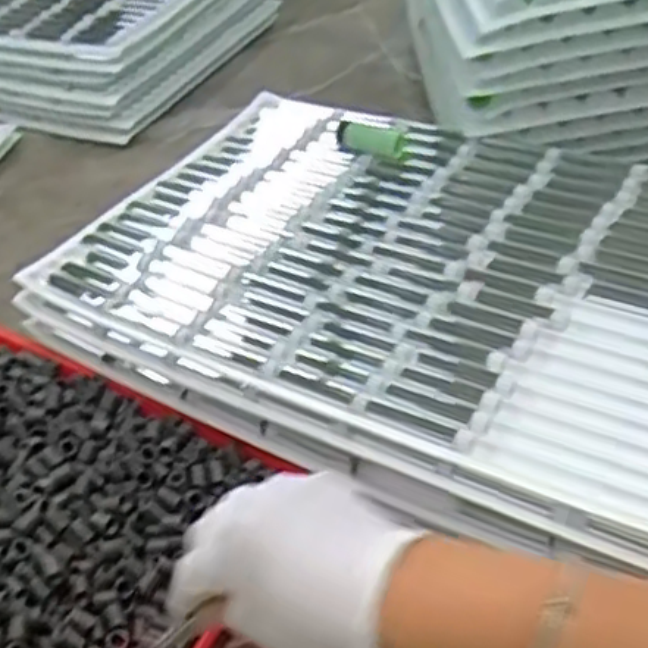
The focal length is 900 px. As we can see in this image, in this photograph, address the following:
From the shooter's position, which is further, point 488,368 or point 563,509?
point 488,368

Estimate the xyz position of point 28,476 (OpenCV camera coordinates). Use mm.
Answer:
(-185, 96, 556)

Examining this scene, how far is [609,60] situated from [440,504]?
381mm

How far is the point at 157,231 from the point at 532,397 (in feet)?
1.01

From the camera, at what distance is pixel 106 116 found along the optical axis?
989 millimetres

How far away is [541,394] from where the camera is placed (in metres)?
0.53

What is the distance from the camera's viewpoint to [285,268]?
635mm

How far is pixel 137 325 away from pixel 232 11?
0.65 meters

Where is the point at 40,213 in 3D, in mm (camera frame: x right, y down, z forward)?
(-292, -113, 927)

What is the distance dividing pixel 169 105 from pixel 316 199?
1.308 feet

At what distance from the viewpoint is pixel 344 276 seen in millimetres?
619

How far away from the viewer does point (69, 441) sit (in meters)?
0.57

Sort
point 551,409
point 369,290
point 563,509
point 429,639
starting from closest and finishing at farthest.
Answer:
point 429,639, point 563,509, point 551,409, point 369,290

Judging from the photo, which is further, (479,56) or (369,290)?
(479,56)

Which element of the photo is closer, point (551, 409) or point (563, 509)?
point (563, 509)

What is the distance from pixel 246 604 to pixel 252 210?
0.36 meters

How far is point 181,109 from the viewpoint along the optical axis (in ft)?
3.36

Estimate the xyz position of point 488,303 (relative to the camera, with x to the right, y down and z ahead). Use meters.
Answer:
(0.106, -0.013, 0.589)

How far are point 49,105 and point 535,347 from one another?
70.0 cm

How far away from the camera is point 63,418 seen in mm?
587

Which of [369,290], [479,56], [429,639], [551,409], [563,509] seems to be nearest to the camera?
[429,639]

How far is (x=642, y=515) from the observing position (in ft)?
1.47

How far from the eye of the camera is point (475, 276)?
60.6 cm
